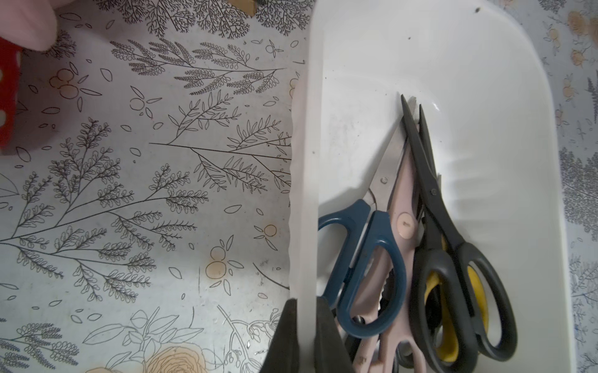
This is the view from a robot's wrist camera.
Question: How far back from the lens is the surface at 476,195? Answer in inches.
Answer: 6.4 inches

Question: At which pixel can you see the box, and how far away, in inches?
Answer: 485,81, 5.6 inches

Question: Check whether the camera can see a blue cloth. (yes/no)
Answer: no

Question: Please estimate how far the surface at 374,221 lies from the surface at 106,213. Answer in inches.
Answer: 6.5 inches

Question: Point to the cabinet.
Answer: can't see any cabinet

